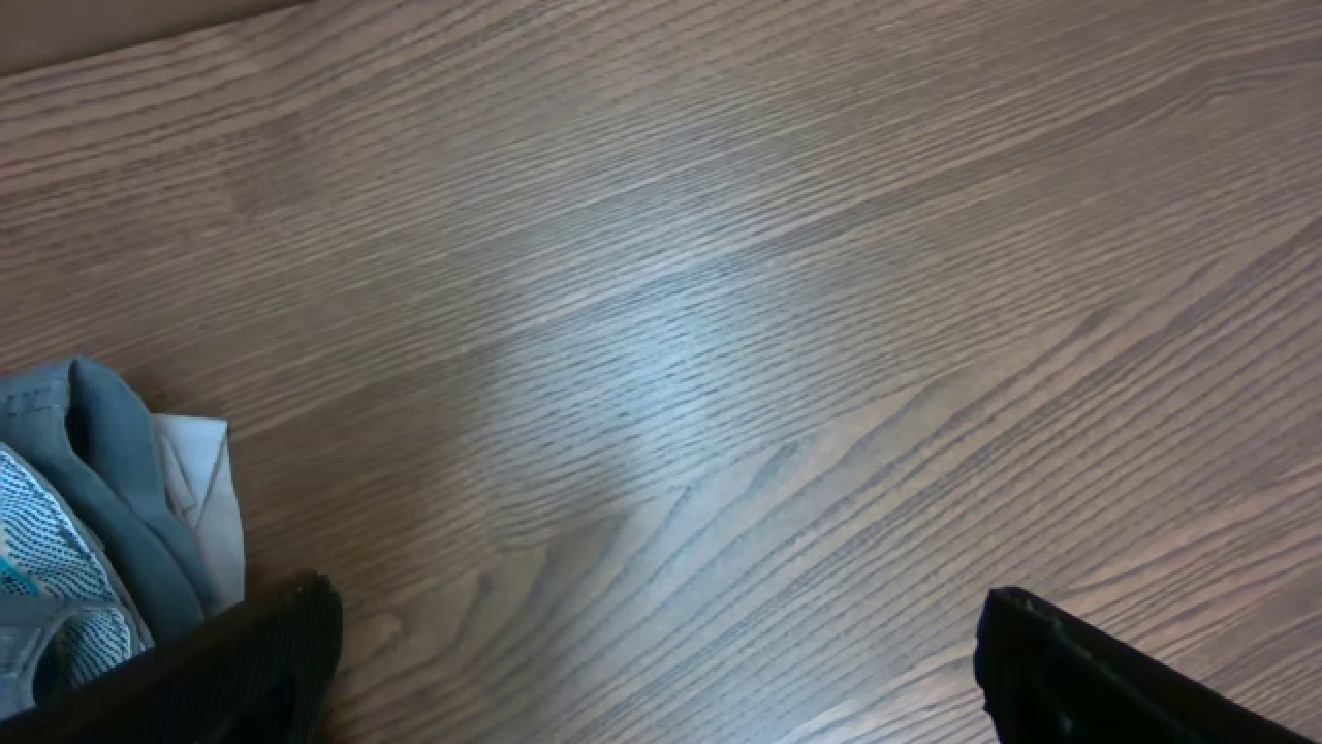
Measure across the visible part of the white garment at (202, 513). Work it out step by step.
Actual size ~ 6.7 cm
Edges: (189, 417), (214, 591)
Size in pixels = sqrt((214 - 189)**2 + (591 - 417)**2) = 176 px
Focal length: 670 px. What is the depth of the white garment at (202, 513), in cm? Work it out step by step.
Distance = focal length * actual size / size in pixels = 670 * 6.7 / 176 = 25.5 cm
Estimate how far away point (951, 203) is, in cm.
33.2
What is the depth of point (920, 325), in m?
0.324
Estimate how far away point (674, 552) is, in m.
0.295
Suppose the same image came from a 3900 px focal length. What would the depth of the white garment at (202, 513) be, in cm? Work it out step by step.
Distance = focal length * actual size / size in pixels = 3900 * 6.7 / 176 = 148.5 cm
